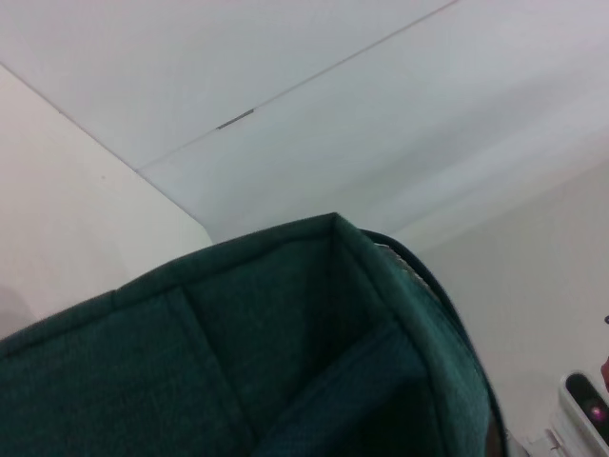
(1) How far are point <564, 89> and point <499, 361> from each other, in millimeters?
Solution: It's about 811 millimeters.
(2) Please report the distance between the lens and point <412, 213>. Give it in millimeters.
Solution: Its depth is about 1196 millimeters.
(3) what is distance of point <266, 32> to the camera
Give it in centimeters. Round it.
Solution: The camera is 51 centimeters from point <266, 32>.
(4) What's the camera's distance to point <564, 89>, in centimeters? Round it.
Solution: Roughly 92 centimeters.
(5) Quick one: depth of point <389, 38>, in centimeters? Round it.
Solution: Approximately 59 centimeters.
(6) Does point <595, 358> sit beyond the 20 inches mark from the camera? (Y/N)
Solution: Y
